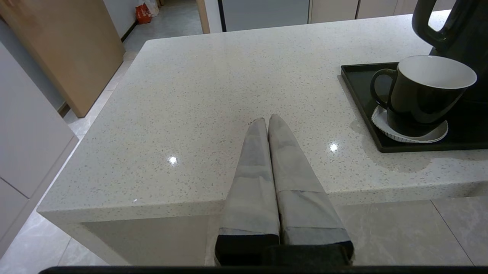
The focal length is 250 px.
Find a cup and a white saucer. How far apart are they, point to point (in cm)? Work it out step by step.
Cup: at (432, 79), depth: about 34.0 cm
White saucer: at (434, 136), depth: about 36.6 cm
Difference across the image: about 8.2 cm
Depth difference = 36.6 - 34.0 = 2.6 cm
Total distance = sqrt(difference across the image^2 + depth difference^2) = sqrt(8.2^2 + 2.6^2) = 8.6 cm
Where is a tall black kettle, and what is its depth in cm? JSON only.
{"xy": [459, 41], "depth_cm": 38.2}
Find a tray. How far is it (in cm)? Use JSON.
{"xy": [466, 137], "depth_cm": 38.9}
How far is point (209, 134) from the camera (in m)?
0.459
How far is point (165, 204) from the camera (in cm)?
36.4
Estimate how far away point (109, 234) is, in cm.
42.8
